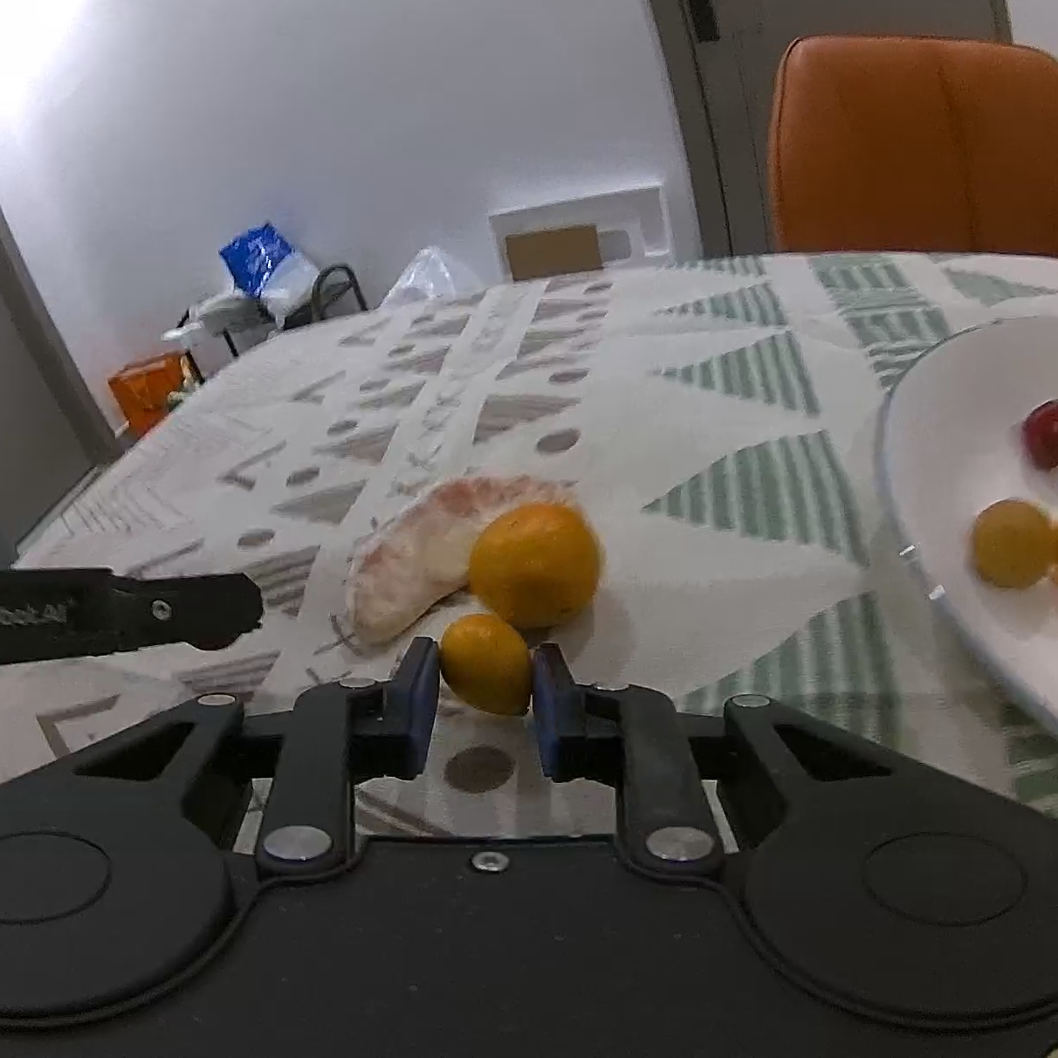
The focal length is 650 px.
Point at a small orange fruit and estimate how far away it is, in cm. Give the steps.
Location: (537, 563)
Edge pixels: (481, 599), (592, 531)
Size in the image = sqrt((592 - 481)**2 + (599 - 531)**2) = 130 px
Real size ~ 3.8 cm
Depth = focal length * real size / size in the image = 650 * 3.8 / 130 = 19.0 cm
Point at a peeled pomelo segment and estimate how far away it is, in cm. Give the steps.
Location: (410, 563)
Edge pixels: (348, 612), (528, 476)
Size in the image = sqrt((528 - 348)**2 + (612 - 476)**2) = 226 px
Real size ~ 7.8 cm
Depth = focal length * real size / size in the image = 650 * 7.8 / 226 = 22.4 cm
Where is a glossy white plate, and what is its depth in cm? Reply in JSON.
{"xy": [983, 370], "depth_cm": 18.0}
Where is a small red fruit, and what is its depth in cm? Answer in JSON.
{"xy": [1050, 429], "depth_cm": 15.7}
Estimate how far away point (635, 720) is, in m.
0.088
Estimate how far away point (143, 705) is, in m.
0.213
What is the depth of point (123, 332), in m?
2.259
